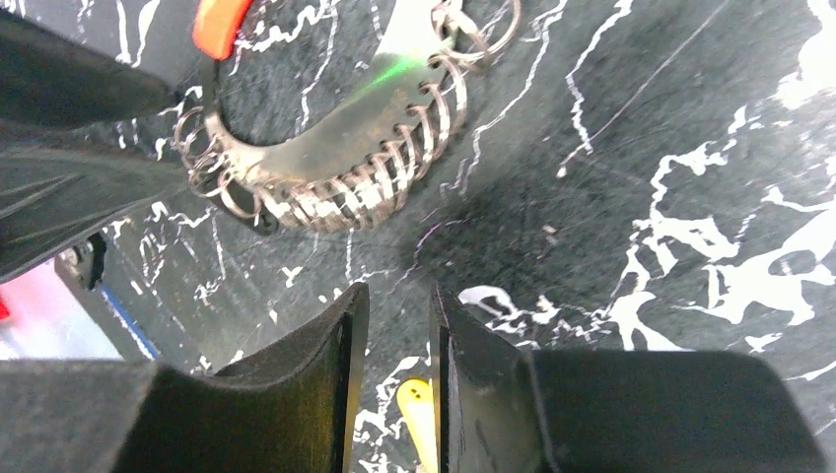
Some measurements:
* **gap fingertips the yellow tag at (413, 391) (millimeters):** 60
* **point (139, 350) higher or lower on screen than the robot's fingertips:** lower
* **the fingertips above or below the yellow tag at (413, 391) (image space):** above
